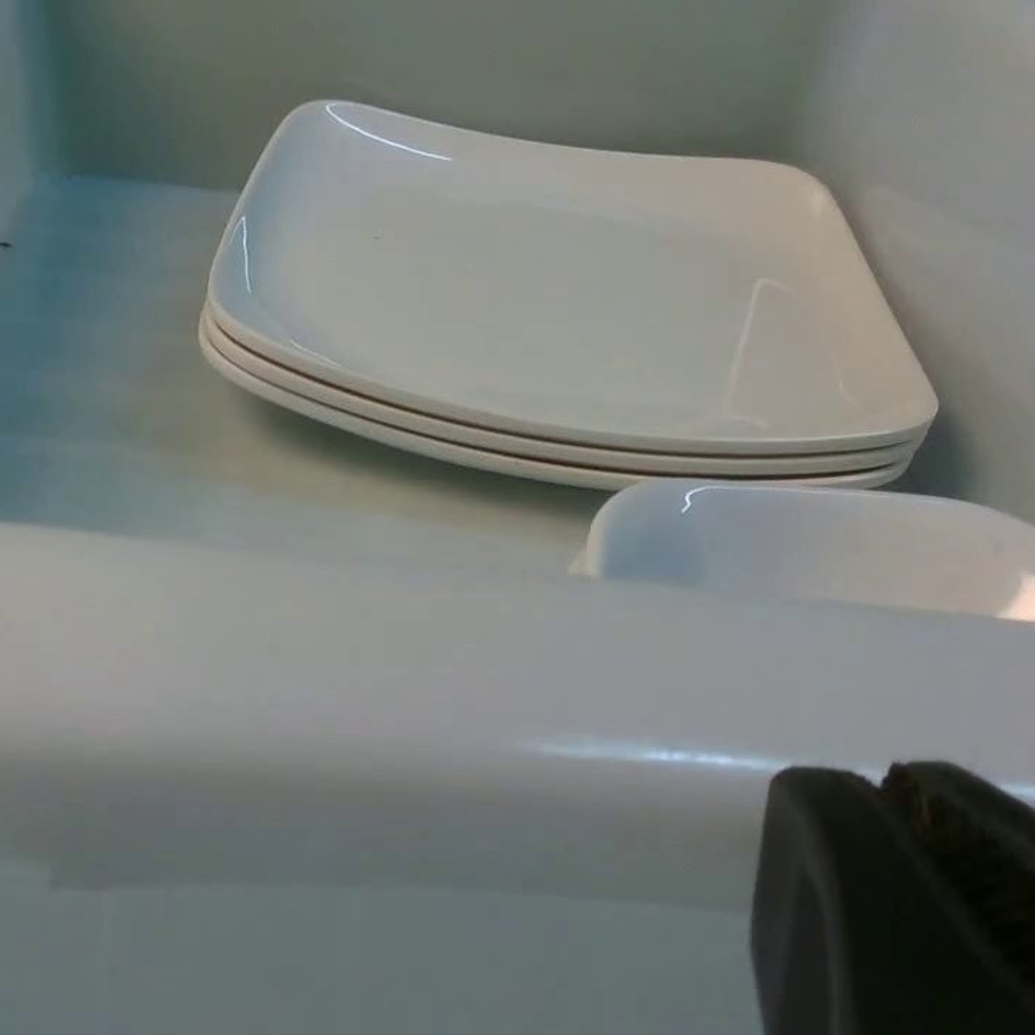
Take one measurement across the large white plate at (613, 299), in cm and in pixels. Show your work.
Actual span ≈ 23.9 cm
Edge pixels: (224, 239), (901, 335)
Span in pixels = √((901 - 224)² + (335 - 239)²) = 684 px
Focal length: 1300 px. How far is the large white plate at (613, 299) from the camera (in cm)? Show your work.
Distance from the camera = focal length × actual span / span in pixels = 1300 × 23.9 / 684 = 45.4 cm
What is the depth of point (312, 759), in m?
0.121
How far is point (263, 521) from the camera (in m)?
0.384
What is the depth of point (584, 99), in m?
0.556
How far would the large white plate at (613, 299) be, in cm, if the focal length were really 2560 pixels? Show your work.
Distance from the camera = focal length × actual span / span in pixels = 2560 × 23.9 / 684 = 89.5 cm
